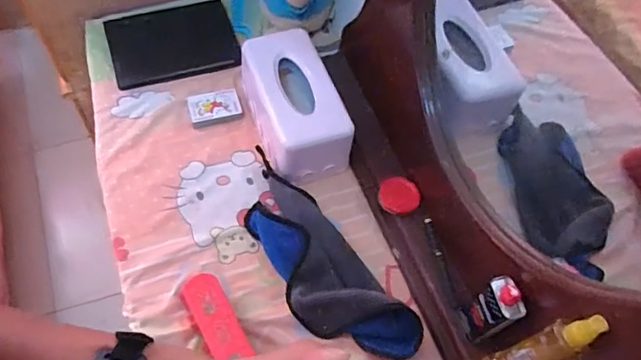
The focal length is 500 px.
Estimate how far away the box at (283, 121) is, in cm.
83.6
